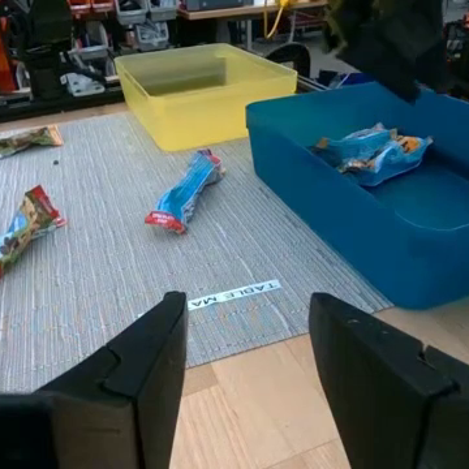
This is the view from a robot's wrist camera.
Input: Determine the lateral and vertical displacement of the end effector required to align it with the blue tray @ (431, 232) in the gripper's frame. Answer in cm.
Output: right 10.9, down 2.1
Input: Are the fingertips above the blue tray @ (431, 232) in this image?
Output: no
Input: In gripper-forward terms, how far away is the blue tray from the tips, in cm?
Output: 11.8
